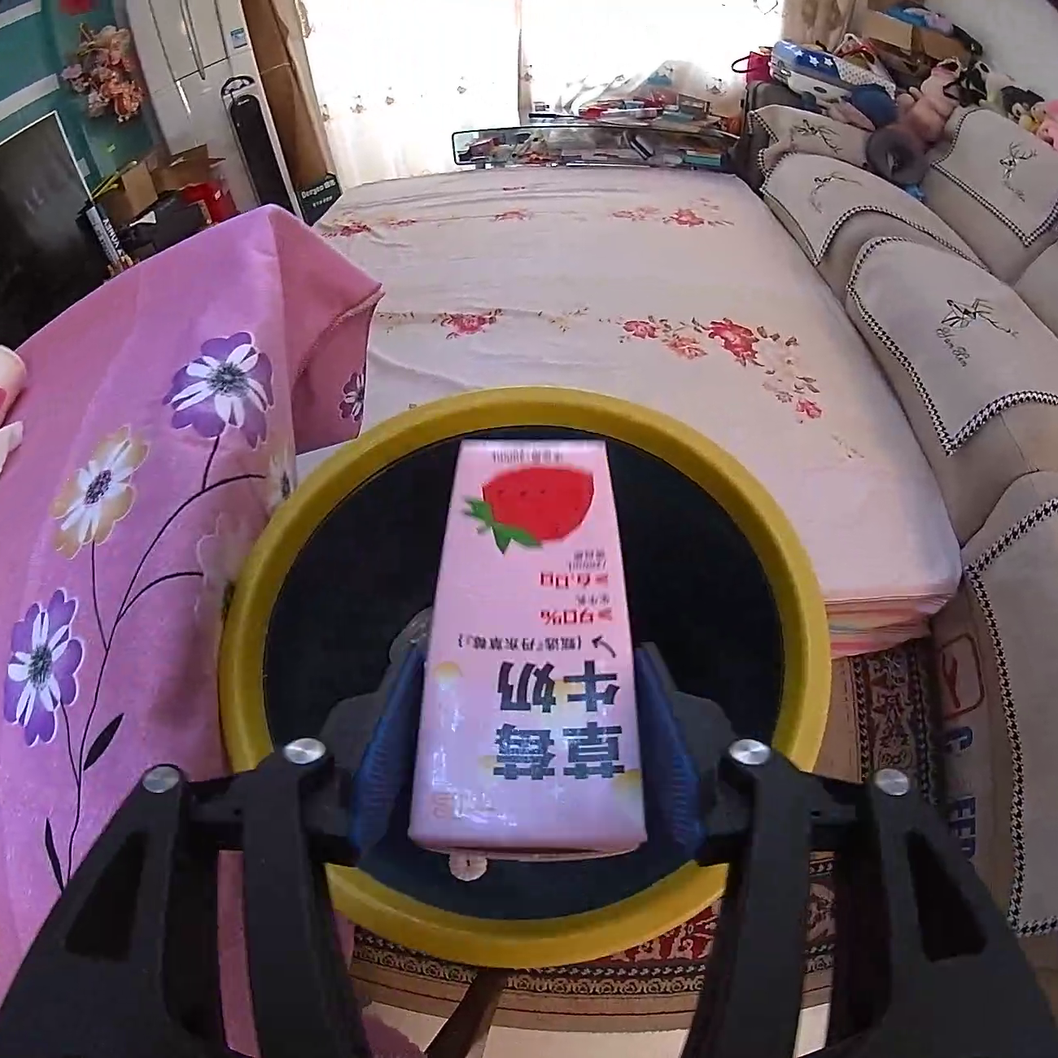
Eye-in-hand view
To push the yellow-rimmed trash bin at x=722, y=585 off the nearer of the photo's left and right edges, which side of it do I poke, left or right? left
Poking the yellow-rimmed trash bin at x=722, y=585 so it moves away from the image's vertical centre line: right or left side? left
